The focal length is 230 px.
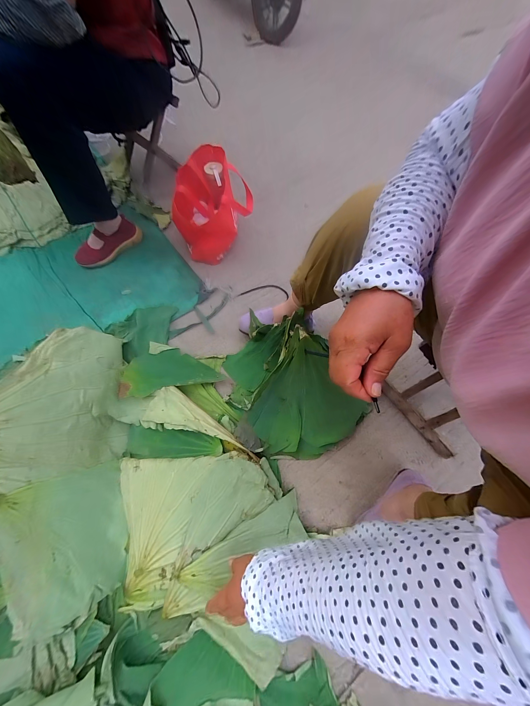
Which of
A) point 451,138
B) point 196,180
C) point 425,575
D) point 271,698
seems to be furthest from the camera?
point 196,180

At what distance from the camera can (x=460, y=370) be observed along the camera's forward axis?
0.244 m

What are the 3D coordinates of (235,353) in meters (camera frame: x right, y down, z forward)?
(-0.097, 0.002, 0.751)

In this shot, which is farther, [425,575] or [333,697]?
[333,697]

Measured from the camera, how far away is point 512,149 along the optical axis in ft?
0.615

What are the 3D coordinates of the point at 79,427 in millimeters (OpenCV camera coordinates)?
(-429, 173, 529)

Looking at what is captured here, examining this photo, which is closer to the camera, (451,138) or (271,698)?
(451,138)

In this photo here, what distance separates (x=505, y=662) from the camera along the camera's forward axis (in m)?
0.140

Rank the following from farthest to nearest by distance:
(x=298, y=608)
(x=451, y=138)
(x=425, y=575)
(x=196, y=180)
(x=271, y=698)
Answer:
(x=196, y=180), (x=271, y=698), (x=298, y=608), (x=451, y=138), (x=425, y=575)

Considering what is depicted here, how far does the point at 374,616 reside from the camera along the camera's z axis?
0.206 metres

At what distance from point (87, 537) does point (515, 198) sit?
2.815 feet

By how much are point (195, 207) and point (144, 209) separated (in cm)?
33.8

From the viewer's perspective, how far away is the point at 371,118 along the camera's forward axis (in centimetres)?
113.8

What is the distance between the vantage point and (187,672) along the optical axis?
478 millimetres

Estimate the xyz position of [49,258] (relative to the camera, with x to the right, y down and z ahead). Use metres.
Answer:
(-0.862, -0.378, 0.915)

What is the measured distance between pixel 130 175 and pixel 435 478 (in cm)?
169.3

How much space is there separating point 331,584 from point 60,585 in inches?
22.50

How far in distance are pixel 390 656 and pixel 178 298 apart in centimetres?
88.0

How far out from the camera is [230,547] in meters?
0.503

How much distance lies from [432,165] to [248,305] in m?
0.614

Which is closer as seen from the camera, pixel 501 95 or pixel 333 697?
pixel 501 95

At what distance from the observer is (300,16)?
4.206 ft

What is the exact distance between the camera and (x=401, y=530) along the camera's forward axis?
0.244 meters
